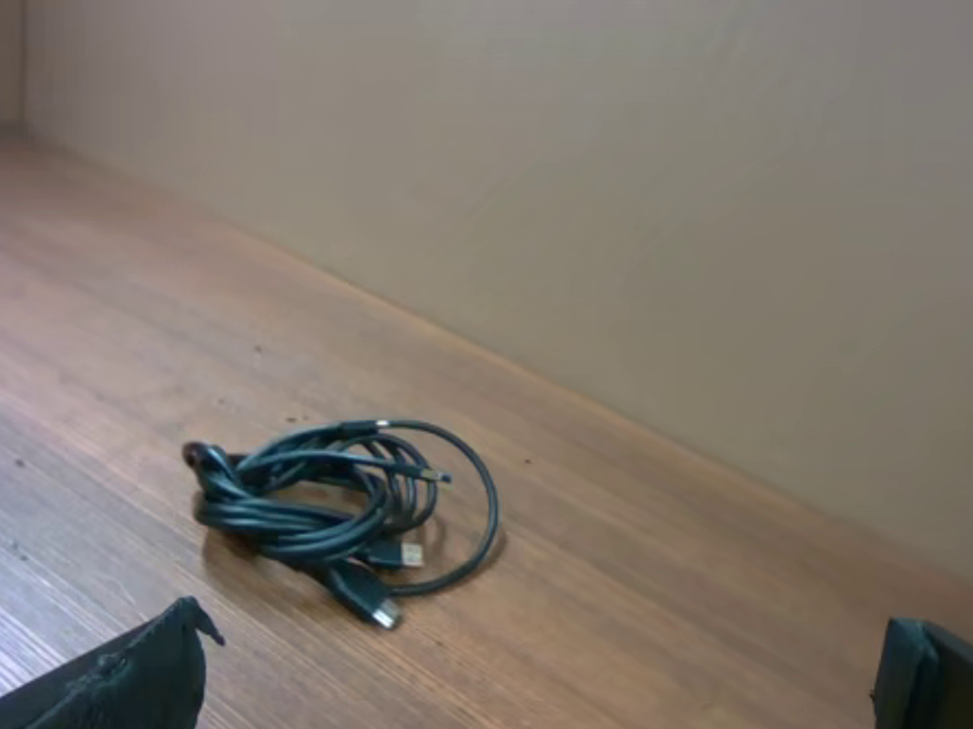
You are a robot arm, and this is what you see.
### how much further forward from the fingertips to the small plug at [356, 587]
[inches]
I'd say 7.9 inches.

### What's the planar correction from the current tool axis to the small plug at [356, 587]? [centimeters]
It's 9.6 centimeters left and 15.8 centimeters down.

